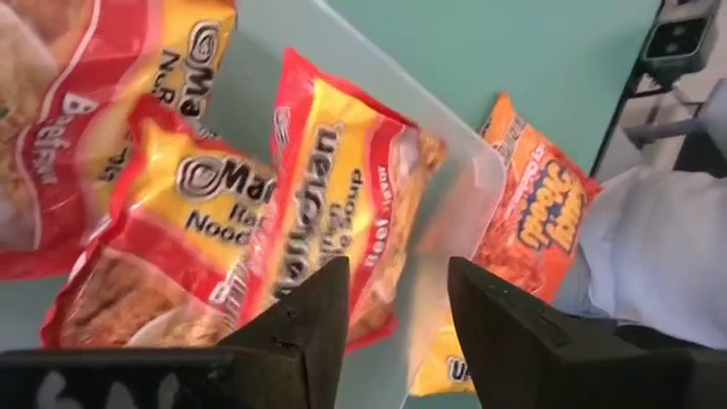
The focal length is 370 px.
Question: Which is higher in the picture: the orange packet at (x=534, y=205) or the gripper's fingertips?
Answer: The orange packet at (x=534, y=205).

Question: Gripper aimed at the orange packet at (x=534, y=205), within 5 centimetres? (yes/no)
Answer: No.

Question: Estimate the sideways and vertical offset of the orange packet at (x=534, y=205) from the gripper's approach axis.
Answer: Right by 10.9 centimetres, then down by 3.2 centimetres.

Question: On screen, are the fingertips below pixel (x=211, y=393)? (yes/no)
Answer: No.

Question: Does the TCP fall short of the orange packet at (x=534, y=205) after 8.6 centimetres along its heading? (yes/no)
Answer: Yes.

